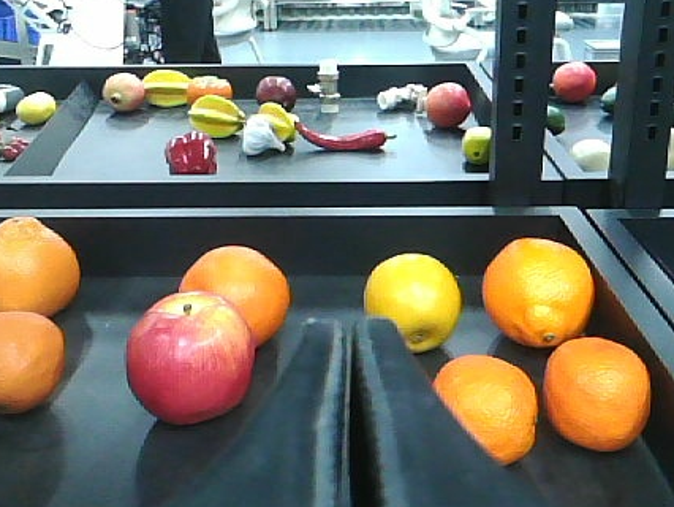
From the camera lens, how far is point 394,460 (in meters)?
0.083

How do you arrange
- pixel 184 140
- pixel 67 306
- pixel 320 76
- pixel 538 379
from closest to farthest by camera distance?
1. pixel 538 379
2. pixel 67 306
3. pixel 184 140
4. pixel 320 76

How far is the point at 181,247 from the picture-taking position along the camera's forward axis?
829 mm

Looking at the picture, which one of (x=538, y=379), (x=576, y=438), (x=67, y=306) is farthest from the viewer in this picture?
(x=67, y=306)

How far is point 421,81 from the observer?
4.917 feet

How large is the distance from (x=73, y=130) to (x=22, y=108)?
0.127 meters

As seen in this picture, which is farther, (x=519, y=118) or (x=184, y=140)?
(x=184, y=140)

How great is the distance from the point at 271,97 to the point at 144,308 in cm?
71.1

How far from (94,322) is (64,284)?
0.148ft

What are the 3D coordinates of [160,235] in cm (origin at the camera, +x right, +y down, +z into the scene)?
(-18.1, -1.9, 82.4)

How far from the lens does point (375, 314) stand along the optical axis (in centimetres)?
67.5

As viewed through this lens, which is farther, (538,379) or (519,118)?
(519,118)

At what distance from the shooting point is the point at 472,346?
0.695m

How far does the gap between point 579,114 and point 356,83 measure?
42.0 centimetres

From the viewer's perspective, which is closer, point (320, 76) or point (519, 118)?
point (519, 118)

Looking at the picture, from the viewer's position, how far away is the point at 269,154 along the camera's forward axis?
47.97 inches

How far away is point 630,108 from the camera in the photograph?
2.564 feet

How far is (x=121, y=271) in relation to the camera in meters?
0.842

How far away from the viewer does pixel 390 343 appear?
0.363ft

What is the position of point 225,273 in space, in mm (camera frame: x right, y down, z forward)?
(-92, 16, 668)

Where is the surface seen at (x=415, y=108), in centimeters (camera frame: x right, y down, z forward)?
(14.8, -27.0, 145.3)

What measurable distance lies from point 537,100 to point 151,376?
0.463m

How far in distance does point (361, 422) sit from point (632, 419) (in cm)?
48.6
